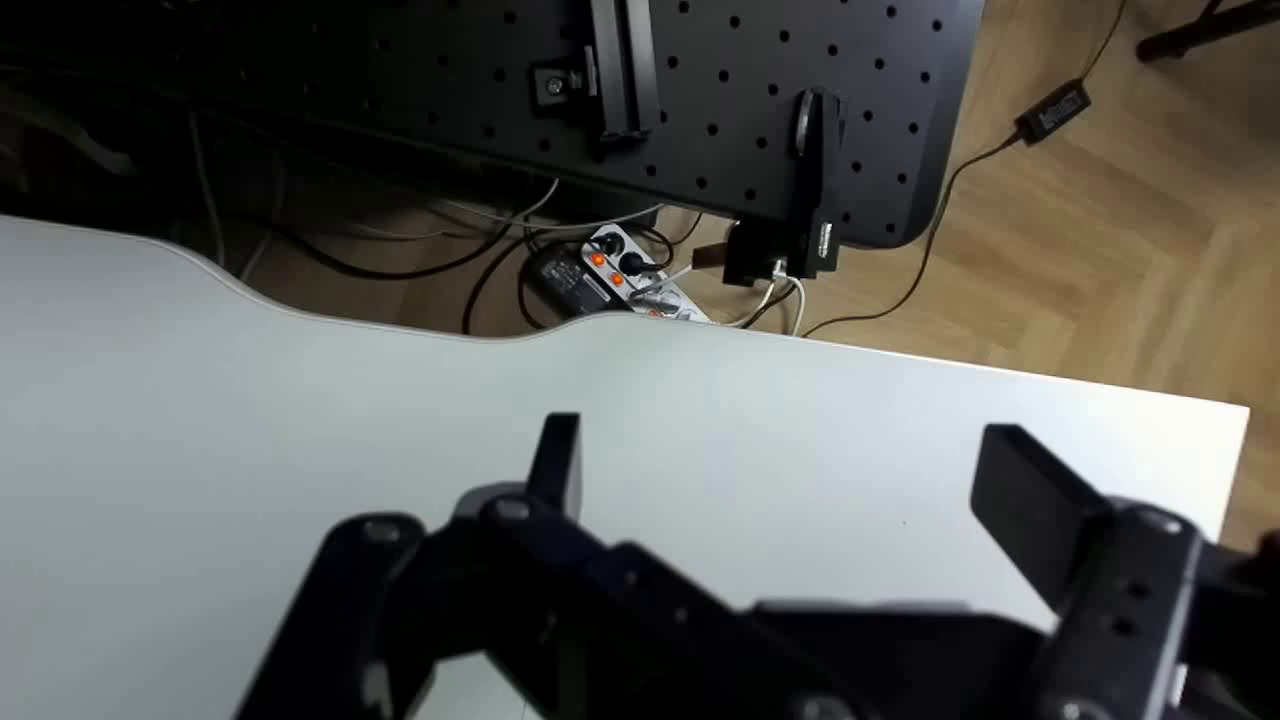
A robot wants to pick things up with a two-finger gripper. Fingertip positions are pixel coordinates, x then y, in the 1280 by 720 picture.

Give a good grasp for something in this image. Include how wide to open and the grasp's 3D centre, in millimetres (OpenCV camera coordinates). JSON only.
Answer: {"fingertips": [[776, 195], [850, 170]], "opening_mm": 50, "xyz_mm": [102, -108, 439]}

